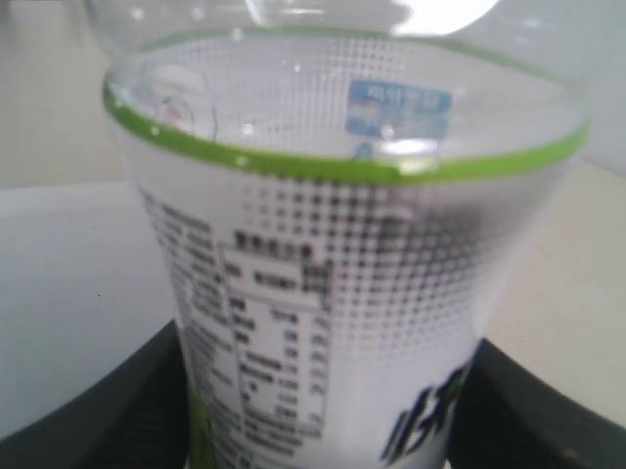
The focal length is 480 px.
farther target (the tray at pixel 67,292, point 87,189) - Point 87,189.
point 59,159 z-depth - 0.366 meters.
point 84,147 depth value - 0.386 meters.
